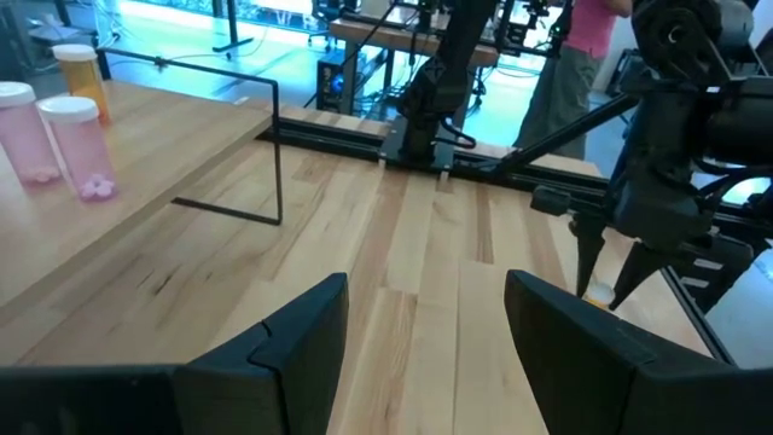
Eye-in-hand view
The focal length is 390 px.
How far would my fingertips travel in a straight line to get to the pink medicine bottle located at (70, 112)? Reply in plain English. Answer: Straight-line range from the fingertips to the pink medicine bottle located at (70, 112): 9.4 inches.
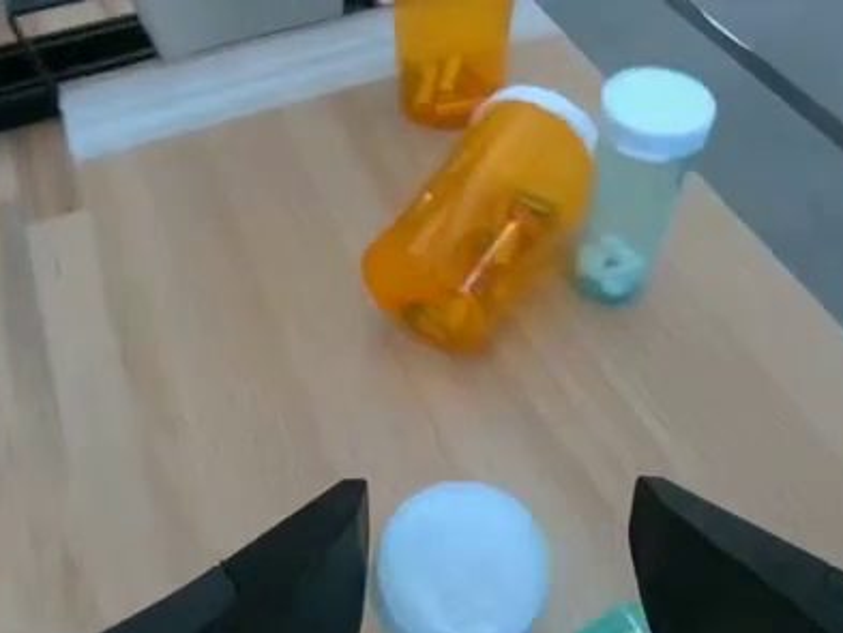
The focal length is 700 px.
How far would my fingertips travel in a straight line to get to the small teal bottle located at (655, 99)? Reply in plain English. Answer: Straight-line range from the fingertips to the small teal bottle located at (655, 99): 4.2 inches.
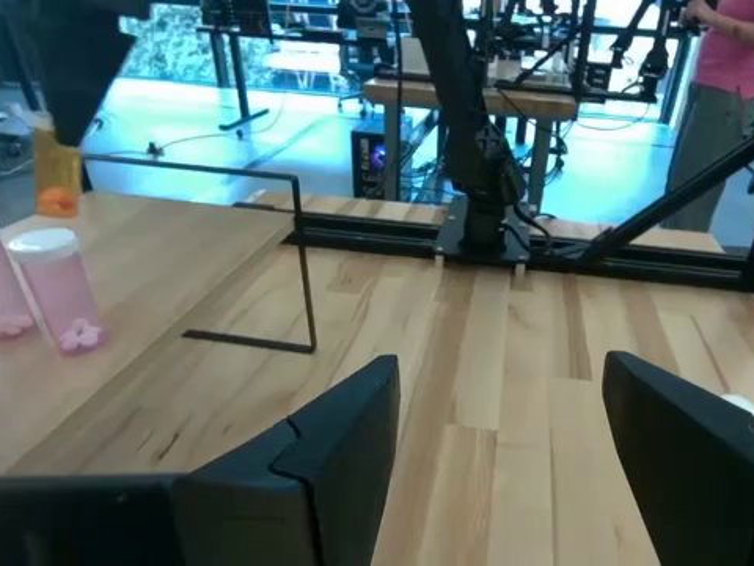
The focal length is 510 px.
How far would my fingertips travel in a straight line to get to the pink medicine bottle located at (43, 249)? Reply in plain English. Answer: Straight-line range from the fingertips to the pink medicine bottle located at (43, 249): 9.5 inches.
